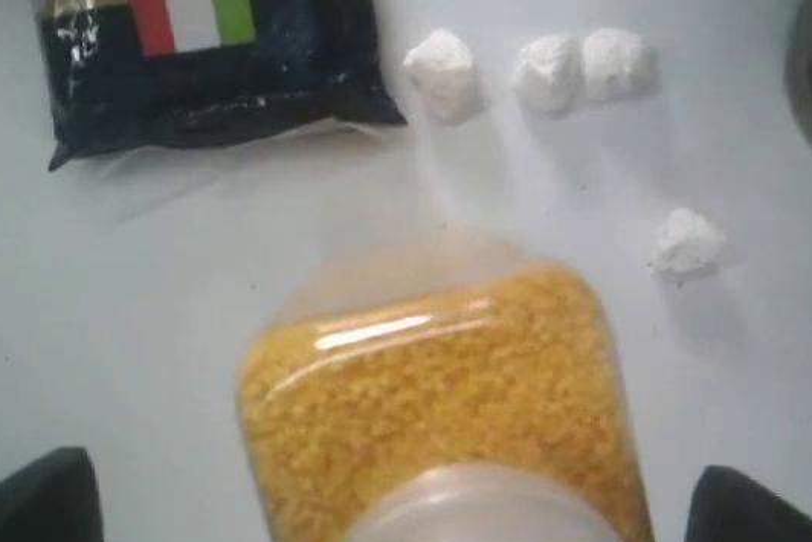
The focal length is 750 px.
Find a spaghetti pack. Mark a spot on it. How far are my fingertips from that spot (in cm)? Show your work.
Where the fingertips would meet: at (401, 531), depth ≈ 12.0 cm
Spaghetti pack: at (209, 69), depth ≈ 20.6 cm
Ahead = object depth - fingertip depth = 20.6 - 12.0 = 8.6 cm
Right of the fingertips ≈ -5.3 cm
Down from the fingertips ≈ -10.3 cm
Straight-line distance = √(ahead² + right² + down²) = √(8.6² + (-5.3)² + (-10.3)²) = 14.4 cm
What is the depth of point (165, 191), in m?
0.227
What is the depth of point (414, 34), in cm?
22.1
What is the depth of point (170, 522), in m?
0.241
